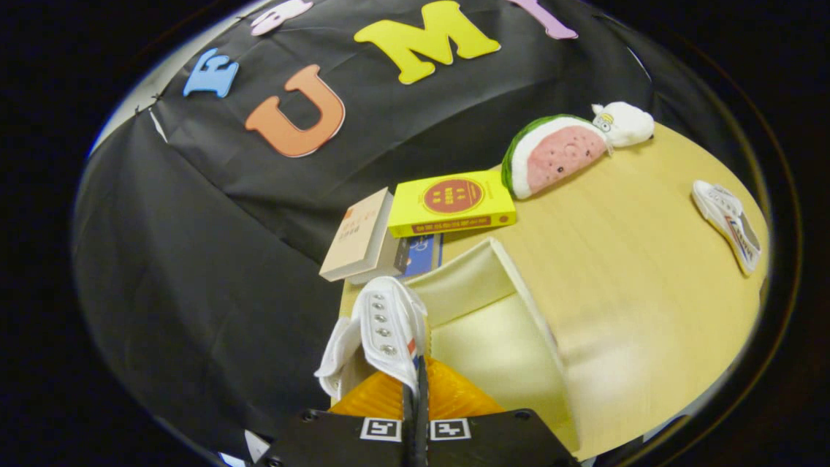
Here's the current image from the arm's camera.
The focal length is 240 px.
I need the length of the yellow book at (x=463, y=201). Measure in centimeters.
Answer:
26.4 cm.
